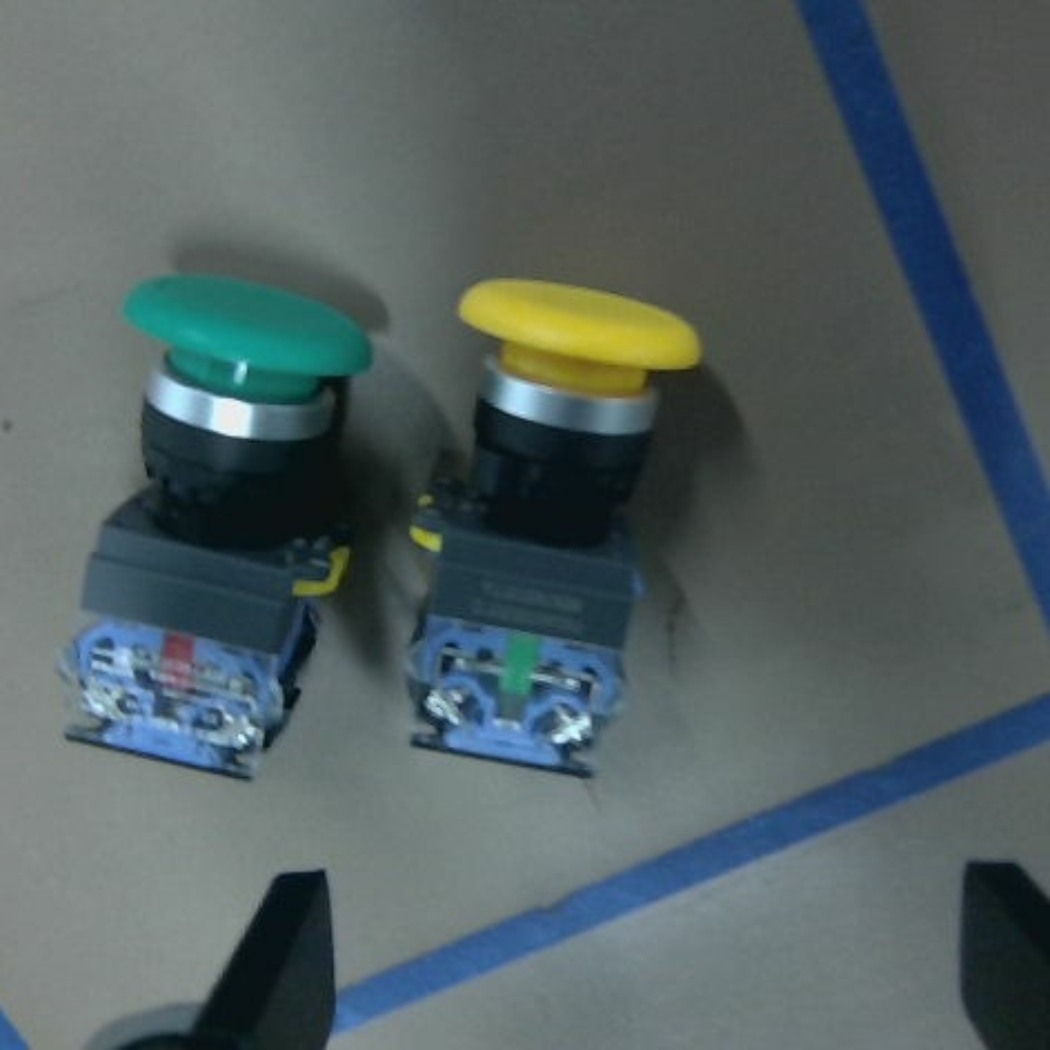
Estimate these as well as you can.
Query: Along whichever side is longest, how long is the green button at column 248, row 339, in inches?
Result: 1.7
